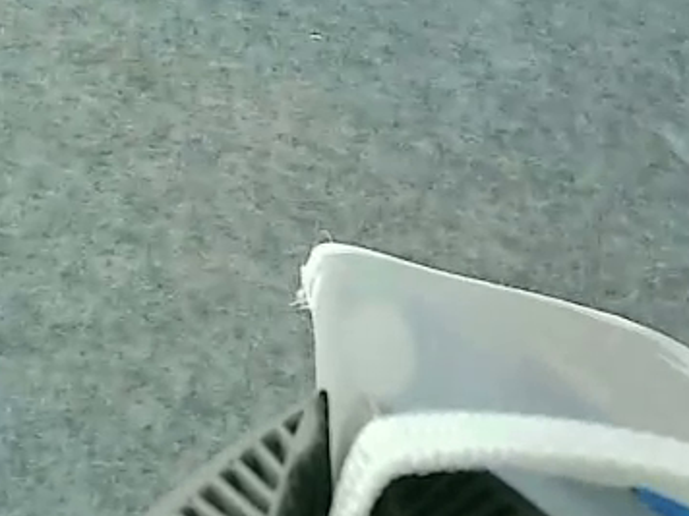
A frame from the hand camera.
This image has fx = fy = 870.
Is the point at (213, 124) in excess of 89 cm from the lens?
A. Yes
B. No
B
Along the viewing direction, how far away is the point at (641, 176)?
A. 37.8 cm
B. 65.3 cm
A
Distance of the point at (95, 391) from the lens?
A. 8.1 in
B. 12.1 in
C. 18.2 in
B
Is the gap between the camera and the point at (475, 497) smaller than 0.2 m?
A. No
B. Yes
B
